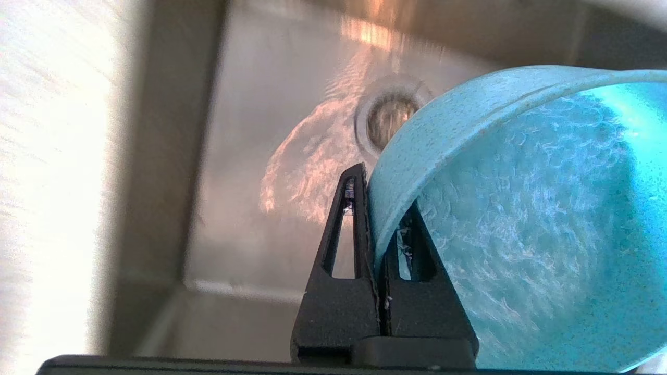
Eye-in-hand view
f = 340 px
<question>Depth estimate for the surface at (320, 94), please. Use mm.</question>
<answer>~424 millimeters</answer>
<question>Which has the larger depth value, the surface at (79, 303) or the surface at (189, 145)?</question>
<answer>the surface at (189, 145)</answer>
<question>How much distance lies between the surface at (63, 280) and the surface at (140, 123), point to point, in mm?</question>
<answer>~113 millimeters</answer>
